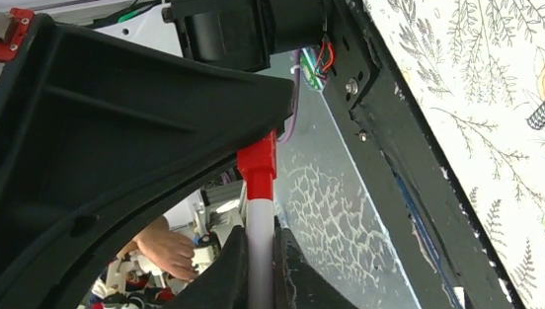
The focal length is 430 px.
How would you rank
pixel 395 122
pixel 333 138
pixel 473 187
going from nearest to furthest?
pixel 473 187 → pixel 395 122 → pixel 333 138

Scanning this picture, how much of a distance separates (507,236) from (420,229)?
0.093 metres

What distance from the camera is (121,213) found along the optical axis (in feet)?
0.431

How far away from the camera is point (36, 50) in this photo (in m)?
0.131

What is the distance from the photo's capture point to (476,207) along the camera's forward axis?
303 mm

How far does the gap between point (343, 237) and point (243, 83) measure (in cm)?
42.1

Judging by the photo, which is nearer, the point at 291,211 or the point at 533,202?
the point at 533,202

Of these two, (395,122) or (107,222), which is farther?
(395,122)

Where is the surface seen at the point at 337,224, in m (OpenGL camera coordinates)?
(0.083, -0.090, -0.545)

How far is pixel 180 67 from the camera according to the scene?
147 mm

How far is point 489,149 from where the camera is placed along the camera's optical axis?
0.911ft

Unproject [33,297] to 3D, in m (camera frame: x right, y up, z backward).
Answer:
(-0.068, -0.040, -0.117)

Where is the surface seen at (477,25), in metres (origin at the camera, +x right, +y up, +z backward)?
(0.125, 0.078, -0.263)

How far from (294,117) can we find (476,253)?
12.44 inches

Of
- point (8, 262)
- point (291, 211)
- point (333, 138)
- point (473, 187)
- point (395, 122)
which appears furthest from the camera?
point (291, 211)

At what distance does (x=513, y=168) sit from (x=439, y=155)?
0.070 m

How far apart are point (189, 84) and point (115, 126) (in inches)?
1.14

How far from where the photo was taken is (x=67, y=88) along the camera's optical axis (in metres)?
0.139

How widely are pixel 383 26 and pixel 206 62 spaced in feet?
0.492

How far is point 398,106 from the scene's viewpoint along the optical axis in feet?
1.183

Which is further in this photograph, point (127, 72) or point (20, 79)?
point (127, 72)

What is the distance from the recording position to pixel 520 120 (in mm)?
250

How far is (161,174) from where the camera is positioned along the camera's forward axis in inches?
5.21
